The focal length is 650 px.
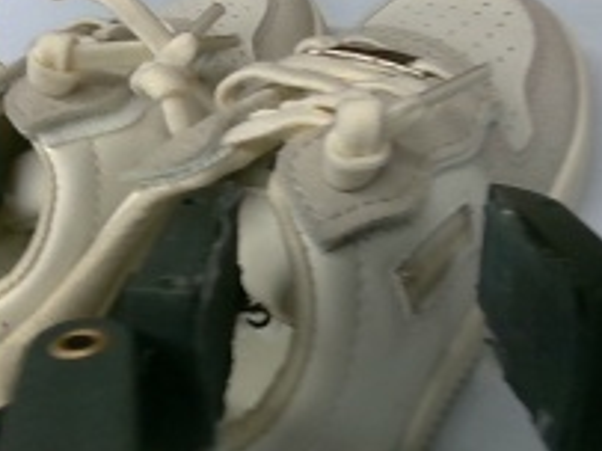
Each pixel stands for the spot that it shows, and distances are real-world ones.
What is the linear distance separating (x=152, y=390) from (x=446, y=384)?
6.6 cm

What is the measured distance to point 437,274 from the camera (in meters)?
0.100

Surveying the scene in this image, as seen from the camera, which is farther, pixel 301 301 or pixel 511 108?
pixel 511 108

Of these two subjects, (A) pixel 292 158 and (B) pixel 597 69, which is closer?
(A) pixel 292 158

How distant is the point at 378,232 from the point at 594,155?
9.6 cm

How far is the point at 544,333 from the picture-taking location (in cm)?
7.4

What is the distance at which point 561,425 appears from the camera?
7.1 centimetres

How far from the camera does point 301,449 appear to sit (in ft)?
0.284

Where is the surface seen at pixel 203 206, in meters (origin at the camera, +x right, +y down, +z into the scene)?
(-0.013, -0.003, 0.088)

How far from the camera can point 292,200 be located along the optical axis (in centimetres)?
8.5

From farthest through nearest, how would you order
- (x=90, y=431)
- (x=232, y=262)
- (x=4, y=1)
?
(x=4, y=1) → (x=232, y=262) → (x=90, y=431)

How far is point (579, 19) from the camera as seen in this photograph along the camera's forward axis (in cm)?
18.8

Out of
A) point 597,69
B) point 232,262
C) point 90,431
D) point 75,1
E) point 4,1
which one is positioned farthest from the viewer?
point 4,1

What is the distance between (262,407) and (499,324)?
33 millimetres

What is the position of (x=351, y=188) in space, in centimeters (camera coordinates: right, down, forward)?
(0.7, -0.5, 8.6)

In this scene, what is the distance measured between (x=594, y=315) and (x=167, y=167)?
61 millimetres

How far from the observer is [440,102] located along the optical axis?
10.1 cm

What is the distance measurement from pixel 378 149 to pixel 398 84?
0.020m

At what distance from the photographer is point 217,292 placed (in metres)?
0.073

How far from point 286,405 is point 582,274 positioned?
0.129 feet

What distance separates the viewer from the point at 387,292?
92 millimetres

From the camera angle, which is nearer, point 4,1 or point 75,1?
point 75,1

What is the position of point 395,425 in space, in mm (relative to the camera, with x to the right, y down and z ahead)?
(15, 31, 101)
